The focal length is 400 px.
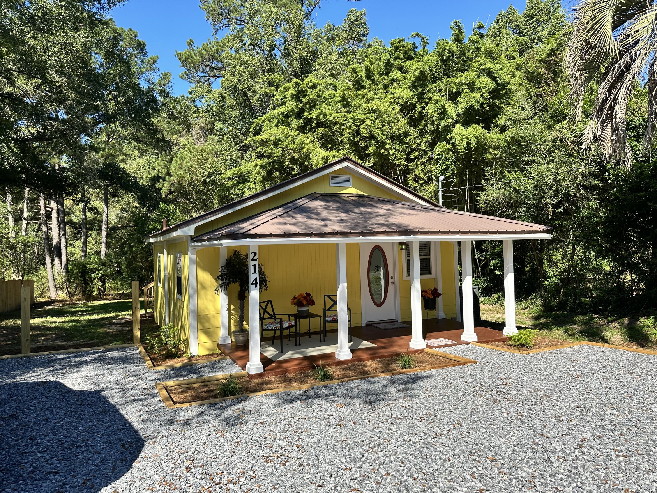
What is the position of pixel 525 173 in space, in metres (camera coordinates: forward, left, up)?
(13.98, -6.83, 2.53)

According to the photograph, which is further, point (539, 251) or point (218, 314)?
point (539, 251)

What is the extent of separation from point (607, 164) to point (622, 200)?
118 centimetres

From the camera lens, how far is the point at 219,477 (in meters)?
3.70

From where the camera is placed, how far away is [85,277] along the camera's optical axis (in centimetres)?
2083

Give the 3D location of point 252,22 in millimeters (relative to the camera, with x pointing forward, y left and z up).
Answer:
(27016, 5095, 14991)

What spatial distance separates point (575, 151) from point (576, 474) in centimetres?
1140

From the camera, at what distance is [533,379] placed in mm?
6215

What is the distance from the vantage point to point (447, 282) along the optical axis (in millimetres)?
11391

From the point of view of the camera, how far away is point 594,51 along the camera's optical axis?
854cm

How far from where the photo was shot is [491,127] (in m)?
17.1

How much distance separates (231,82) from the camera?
2414cm

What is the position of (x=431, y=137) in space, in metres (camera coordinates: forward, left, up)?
(17.92, -4.56, 4.84)

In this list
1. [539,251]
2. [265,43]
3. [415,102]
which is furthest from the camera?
[265,43]

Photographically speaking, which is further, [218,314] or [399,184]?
[399,184]

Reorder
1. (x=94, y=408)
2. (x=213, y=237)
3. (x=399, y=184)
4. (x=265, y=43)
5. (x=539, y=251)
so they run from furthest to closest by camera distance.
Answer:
(x=265, y=43), (x=539, y=251), (x=399, y=184), (x=213, y=237), (x=94, y=408)

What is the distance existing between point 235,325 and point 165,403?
3.26 m

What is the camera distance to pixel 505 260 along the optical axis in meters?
9.22

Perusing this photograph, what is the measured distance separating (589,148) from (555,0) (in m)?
21.4

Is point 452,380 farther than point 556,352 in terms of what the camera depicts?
No

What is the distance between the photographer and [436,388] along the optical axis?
19.3ft

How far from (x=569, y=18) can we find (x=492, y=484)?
9.80 metres

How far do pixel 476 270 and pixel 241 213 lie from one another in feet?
41.2
